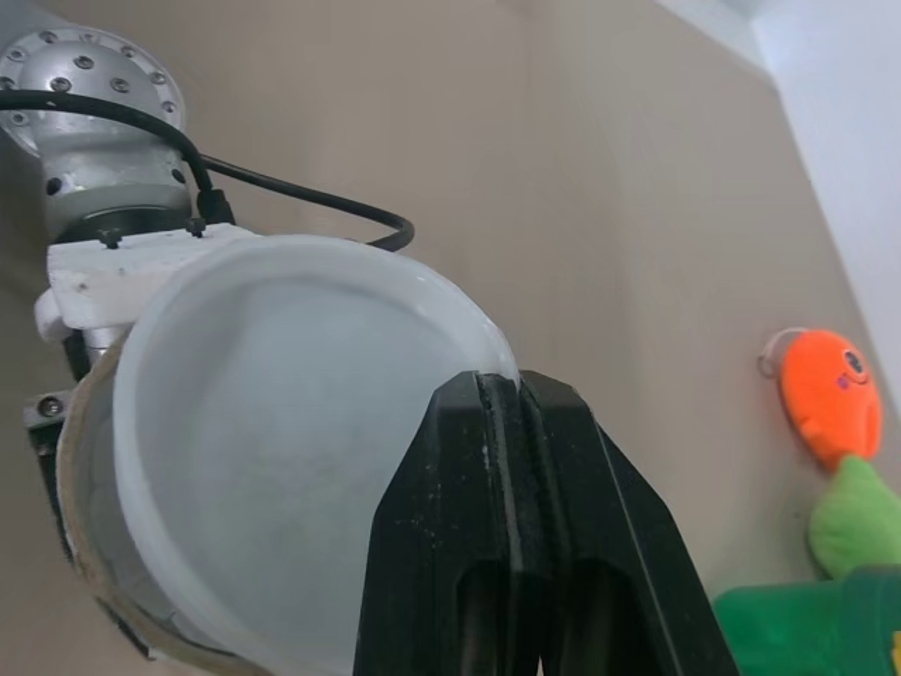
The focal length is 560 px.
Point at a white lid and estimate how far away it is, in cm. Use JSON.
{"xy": [283, 366], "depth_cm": 10.0}
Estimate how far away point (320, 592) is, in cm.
8.7
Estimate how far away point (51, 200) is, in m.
0.175
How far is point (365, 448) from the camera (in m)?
0.101
